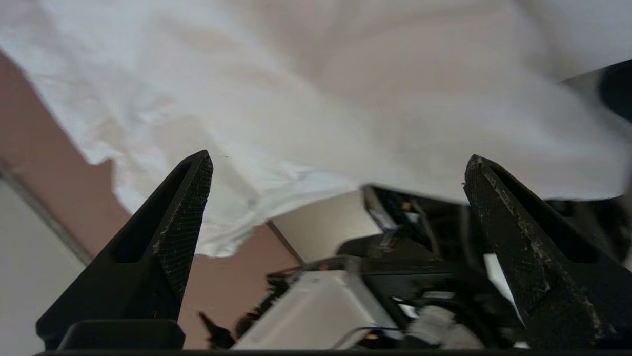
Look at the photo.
Query: Which of these is closer to the viewer: the spot at pixel (268, 307) or the spot at pixel (482, 297)?
Result: The spot at pixel (482, 297)
Query: The spot at pixel (23, 156) vs the spot at pixel (341, 263): how much deeper into the scene is the first?
Result: 1.038 m
Query: Camera-to-spot at pixel (418, 292) range?
Result: 0.449 m
Query: From the camera's point of view, is the spot at pixel (265, 254) more than 4 m away? Yes or no?
Result: No
Query: Compute the norm of the vector from the spot at pixel (268, 307) to the spot at pixel (418, 292).
Result: 0.542 m
Query: Find the distance between the spot at pixel (482, 297) and the spot at pixel (348, 148).
Result: 0.262 m
Query: If I'm looking through this camera, how far away is the spot at pixel (348, 148)?
Result: 0.246 m
Query: Estimate, in the real 3D scene, the distance from the spot at pixel (265, 254) to the spot at pixel (341, 263).
Result: 1.867 m
